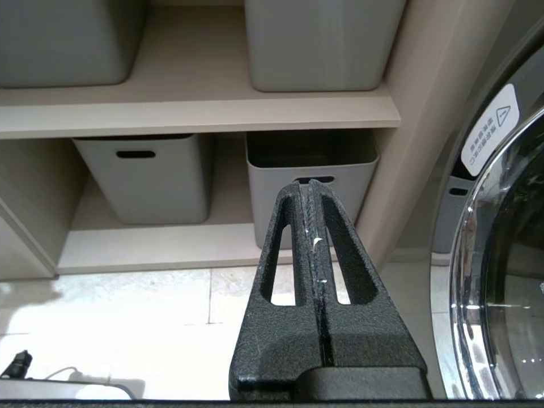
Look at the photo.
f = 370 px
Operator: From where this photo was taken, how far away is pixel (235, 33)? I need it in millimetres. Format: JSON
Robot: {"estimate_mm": 778}
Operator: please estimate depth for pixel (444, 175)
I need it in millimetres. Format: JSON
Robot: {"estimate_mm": 466}
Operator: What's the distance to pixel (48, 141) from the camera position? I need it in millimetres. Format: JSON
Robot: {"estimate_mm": 819}
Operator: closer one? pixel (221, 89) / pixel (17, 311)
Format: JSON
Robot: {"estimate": "pixel (221, 89)"}
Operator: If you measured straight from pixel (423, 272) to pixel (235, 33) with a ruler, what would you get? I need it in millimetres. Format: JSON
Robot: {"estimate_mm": 607}
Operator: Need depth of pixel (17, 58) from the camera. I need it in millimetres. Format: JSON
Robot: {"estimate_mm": 582}
